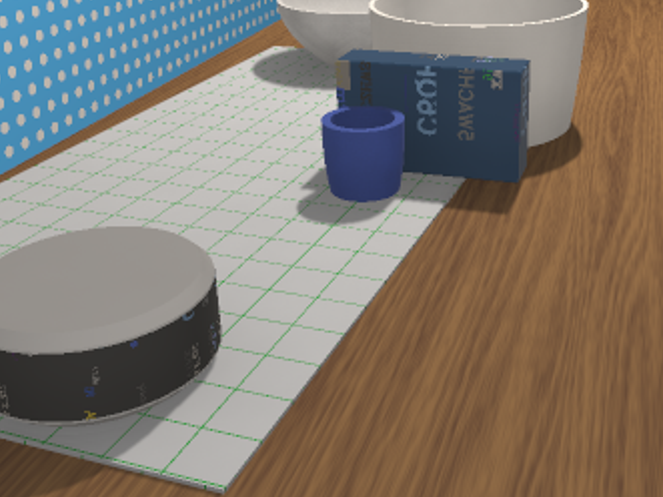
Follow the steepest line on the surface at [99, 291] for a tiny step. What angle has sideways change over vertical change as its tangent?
around 90 degrees
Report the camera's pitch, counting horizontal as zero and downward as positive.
around 27 degrees
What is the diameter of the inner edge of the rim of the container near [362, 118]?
around 3.3cm
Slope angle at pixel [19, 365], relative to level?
around 90 degrees
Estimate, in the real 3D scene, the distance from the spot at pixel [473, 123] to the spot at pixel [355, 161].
around 6.8cm
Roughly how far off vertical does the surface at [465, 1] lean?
around 3 degrees
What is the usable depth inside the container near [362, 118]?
around 3.4cm
